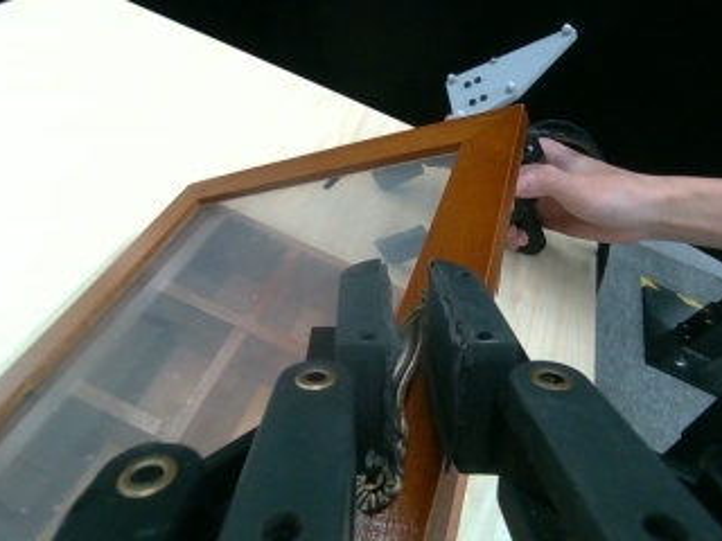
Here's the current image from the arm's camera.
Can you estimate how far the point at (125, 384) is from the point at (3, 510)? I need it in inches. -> Approximately 2.4 in
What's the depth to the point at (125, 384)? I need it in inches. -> Approximately 8.8 in
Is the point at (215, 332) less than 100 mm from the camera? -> No
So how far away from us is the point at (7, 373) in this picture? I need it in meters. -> Approximately 0.221 m
